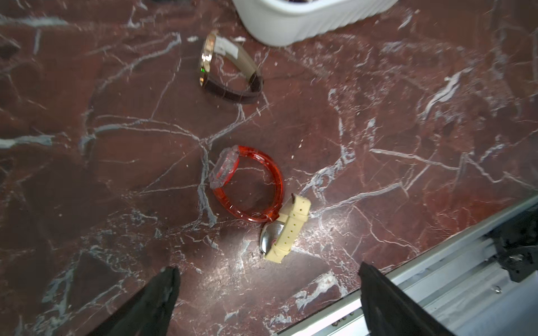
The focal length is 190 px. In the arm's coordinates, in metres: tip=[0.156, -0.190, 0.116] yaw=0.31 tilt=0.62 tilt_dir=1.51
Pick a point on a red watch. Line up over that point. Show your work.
Red watch: pixel (247, 183)
Spot straight below the gripper: (243, 229)
Gap right in the image ≈ 0.004 m
Gap up in the image ≈ 0.044 m
Image right, in the arm's axes = (cos(yaw), sin(yaw)) = (cos(0.31), sin(0.31)) = (0.952, 0.305)
Image up, in the arm's axes = (-sin(yaw), cos(yaw)) = (-0.305, 0.952)
Move = gap right × image right + gap up × image up = 0.004 × (0.952, 0.305) + 0.044 × (-0.305, 0.952) = (-0.010, 0.043) m
Target = tip + move = (0.156, -0.190) + (-0.010, 0.043) = (0.146, -0.147) m
Distance to move = √((-0.010)² + 0.043²) = 0.044 m
Lined up to begin with (within 0.02 m)? 0.044 ≥ 0.02, so no
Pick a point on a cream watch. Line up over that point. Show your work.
Cream watch: pixel (286, 229)
Spot straight below the gripper: (243, 229)
Gap right in the image ≈ 0.033 m
Gap up in the image ≈ 0.006 m
Image right, in the arm's axes = (cos(yaw), sin(yaw)) = (cos(0.31), sin(0.31)) = (0.952, 0.305)
Image up, in the arm's axes = (-sin(yaw), cos(yaw)) = (-0.305, 0.952)
Move = gap right × image right + gap up × image up = 0.033 × (0.952, 0.305) + 0.006 × (-0.305, 0.952) = (0.030, 0.016) m
Target = tip + move = (0.156, -0.190) + (0.030, 0.016) = (0.186, -0.174) m
Distance to move = √(0.030² + 0.016²) = 0.034 m
Lined up to begin with (within 0.02 m)? 0.034 ≥ 0.02, so no
